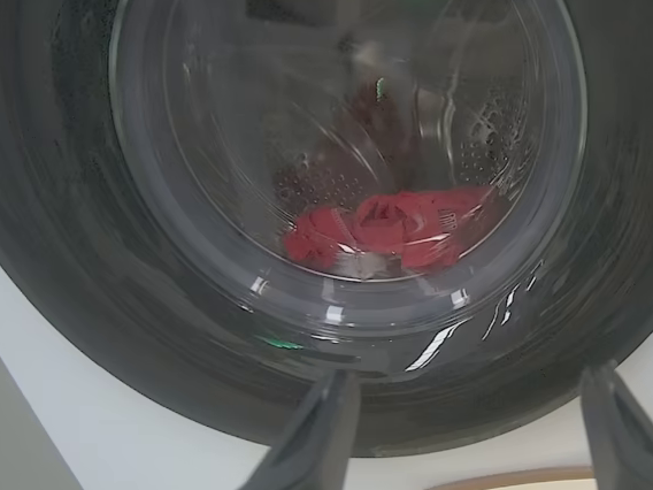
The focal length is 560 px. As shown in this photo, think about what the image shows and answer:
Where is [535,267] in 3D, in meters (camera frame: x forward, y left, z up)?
(0.431, -0.163, -0.016)

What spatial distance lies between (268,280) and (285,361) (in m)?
0.069

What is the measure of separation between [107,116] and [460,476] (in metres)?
0.416

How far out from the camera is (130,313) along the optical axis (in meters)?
0.442

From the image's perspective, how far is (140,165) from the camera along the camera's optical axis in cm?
44.3

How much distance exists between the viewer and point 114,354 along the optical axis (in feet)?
1.447

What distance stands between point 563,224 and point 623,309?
8.0 centimetres

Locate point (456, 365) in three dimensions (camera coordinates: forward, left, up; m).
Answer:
(0.444, -0.103, -0.097)

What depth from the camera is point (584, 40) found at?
14.61 inches

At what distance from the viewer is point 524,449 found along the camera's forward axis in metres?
0.496

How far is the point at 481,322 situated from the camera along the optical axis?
1.466 feet

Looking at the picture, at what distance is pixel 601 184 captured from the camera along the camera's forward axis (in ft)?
1.275

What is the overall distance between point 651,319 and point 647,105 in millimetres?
153

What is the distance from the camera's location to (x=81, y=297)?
1.390 feet

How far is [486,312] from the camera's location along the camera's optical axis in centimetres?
44.8

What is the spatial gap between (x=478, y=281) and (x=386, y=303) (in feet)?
0.260

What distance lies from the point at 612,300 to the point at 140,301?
0.344m

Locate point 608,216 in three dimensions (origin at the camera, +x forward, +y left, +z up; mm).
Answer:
(389, -203, 23)
